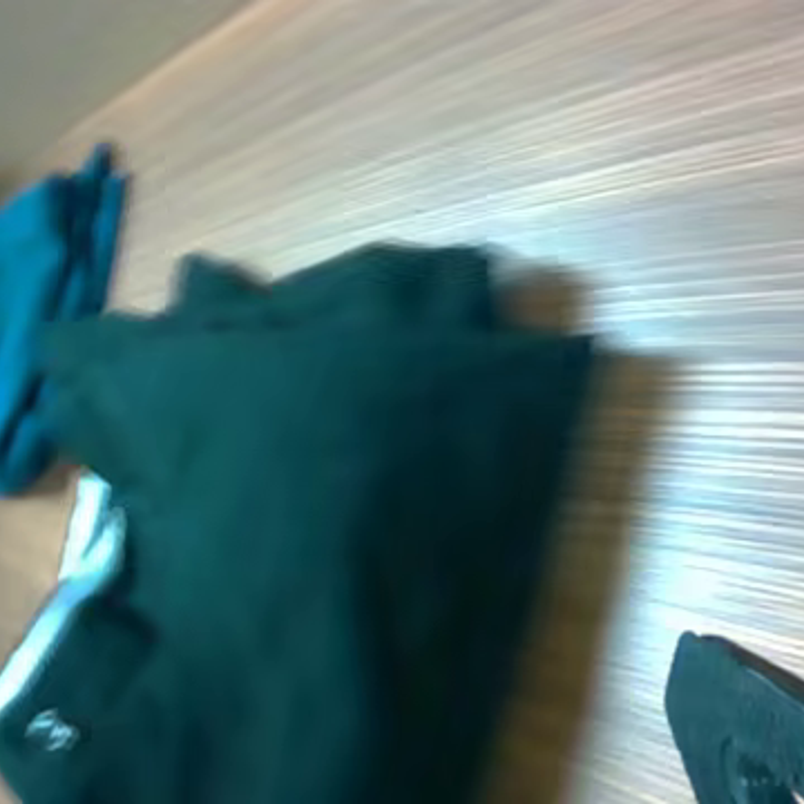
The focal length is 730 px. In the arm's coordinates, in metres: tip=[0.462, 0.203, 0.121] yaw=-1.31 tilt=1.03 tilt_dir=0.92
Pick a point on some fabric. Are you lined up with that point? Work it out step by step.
Fabric: pixel (316, 420)
Going straight down, the gripper lands at: (706, 653)
Gap right in the image ~ -0.074 m
Gap up in the image ~ 0.062 m
Image right, in the arm's axes = (cos(yaw), sin(yaw)) = (cos(-1.31), sin(-1.31)) = (0.258, -0.966)
Image up, in the arm's axes = (-sin(yaw), cos(yaw)) = (0.966, 0.258)
Move = gap right * image right + gap up * image up = -0.074 * (0.258, -0.966) + 0.062 * (0.966, 0.258) = (0.041, 0.087) m
Goal = tip + move = (0.462, 0.203) + (0.041, 0.087) = (0.503, 0.290) m
Distance to move = sqrt(0.041**2 + 0.087**2) = 0.096 m
Lined up (within 0.02 m)? 0.096 >= 0.02, so no
